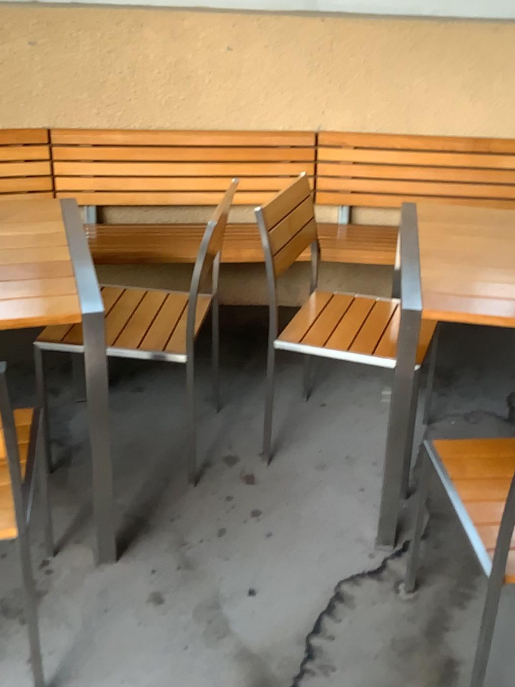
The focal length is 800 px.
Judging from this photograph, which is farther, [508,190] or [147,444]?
[508,190]

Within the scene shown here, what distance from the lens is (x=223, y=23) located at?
3.18 metres

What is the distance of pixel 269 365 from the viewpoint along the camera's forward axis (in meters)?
2.68

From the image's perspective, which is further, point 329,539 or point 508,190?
point 508,190

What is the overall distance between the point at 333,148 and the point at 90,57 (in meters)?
1.05

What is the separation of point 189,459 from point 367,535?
634mm

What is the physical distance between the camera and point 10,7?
3.01 metres

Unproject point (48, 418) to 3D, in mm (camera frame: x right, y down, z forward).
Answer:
(-709, 252, 2793)

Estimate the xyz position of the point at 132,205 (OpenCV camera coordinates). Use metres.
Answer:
(-0.47, -0.52, 3.04)

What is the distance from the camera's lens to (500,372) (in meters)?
3.18

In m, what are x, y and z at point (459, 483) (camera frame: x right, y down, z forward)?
(0.45, 0.31, 1.82)

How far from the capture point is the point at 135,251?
316cm

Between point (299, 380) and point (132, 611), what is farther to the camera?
point (299, 380)

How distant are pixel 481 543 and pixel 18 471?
1.06m

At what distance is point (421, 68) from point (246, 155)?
2.65ft

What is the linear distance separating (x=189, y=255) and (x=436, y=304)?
1.39 metres

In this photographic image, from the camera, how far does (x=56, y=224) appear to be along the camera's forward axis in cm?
237

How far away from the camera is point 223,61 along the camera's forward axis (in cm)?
322

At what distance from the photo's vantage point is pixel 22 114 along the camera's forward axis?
3195 millimetres

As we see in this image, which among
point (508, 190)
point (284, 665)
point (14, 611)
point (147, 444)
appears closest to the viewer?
point (284, 665)

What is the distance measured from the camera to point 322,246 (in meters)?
3.28

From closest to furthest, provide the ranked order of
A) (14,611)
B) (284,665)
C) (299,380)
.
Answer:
(284,665) → (14,611) → (299,380)

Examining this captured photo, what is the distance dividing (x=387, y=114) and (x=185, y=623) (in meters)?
2.20
